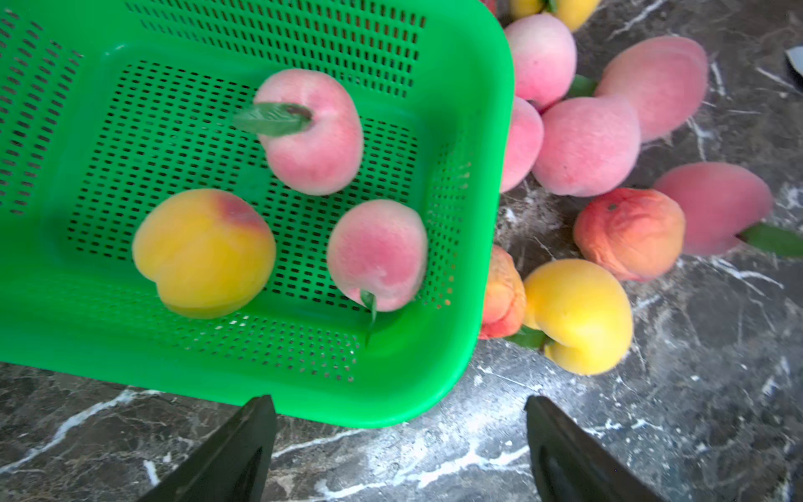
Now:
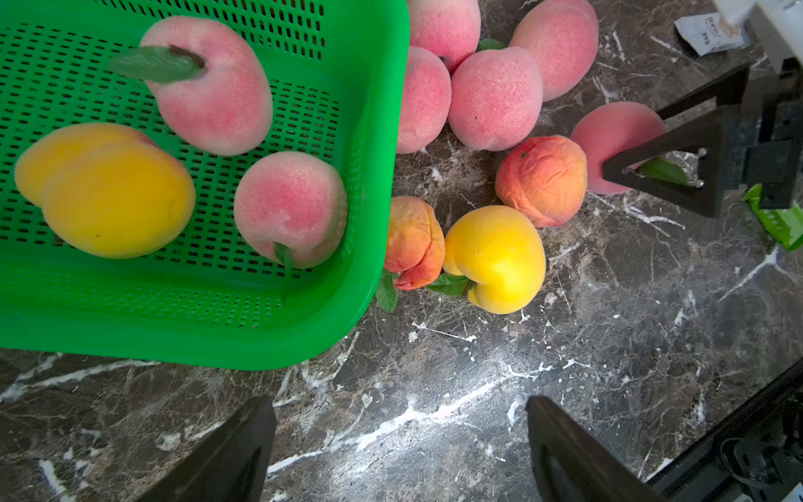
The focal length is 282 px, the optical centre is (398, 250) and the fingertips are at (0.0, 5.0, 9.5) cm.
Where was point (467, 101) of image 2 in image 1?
[557, 149]
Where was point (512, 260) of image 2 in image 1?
[603, 327]
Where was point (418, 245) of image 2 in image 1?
[502, 302]
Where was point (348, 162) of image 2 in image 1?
[426, 202]
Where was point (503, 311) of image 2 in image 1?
[583, 373]
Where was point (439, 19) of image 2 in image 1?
[535, 67]
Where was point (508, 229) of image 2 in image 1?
[598, 293]
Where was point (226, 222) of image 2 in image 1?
[309, 255]
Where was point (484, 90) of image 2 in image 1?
[579, 141]
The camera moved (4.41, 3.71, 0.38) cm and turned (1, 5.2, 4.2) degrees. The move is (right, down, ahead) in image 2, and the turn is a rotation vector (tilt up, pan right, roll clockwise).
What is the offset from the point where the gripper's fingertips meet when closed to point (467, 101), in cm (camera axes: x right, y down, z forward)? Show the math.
In image 1: (557, 149)
Lens distortion: small
With the camera's turn undone = (557, 149) rotated by (-1, -5.2, -4.2) degrees = (517, 149)
Disparity in x = 517 − 467 = 50 px
Pixels from centre = 517 − 398 = 119 px
Depth = (focal length × move right − pixels from centre × move ahead) ÷ disparity = (282 × 4.41 − 119 × 0.38) ÷ 50 = (1243.62 − 45.22) ÷ 50 = 1198.4 ÷ 50 = 24.0 cm
Right of the camera ≈ 5.8 cm
Down from the camera ≈ -11.9 cm
From the fingertips = (right, down, depth) − fingertips = (5.8, -11.9, 24.0) − (0.0, 5.0, 9.5) = (5.8, -16.9, 14.5) cm
Would closing now pinch that exact spot? no
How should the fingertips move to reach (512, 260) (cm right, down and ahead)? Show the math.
In image 1: (603, 327)
Lens distortion: small
With the camera's turn undone = (603, 327) rotated by (-1, -5.2, -4.2) degrees = (572, 314)
Disparity in x = 572 − 512 = 60 px
Pixels from centre = 572 − 398 = 174 px
Depth = (focal length × move right − pixels from centre × move ahead) ÷ disparity = (282 × 4.41 − 174 × 0.38) ÷ 60 = (1243.62 − 66.12) ÷ 60 = 1177.5 ÷ 60 = 19.6 cm
Right of the camera = (x − centre x) × depth ÷ focal length = (512 − 398) × 19.6 ÷ 282 = 7.9 cm
Down from the camera = (y − centre y) × depth ÷ focal length = (260 − 250) × 19.6 ÷ 282 = 0.7 cm
From the fingertips = (right, down, depth) − fingertips = (7.9, 0.7, 19.6) − (0.0, 5.0, 9.5) = (7.9, -4.3, 10.1) cm
Would closing now pinch that exact spot? no
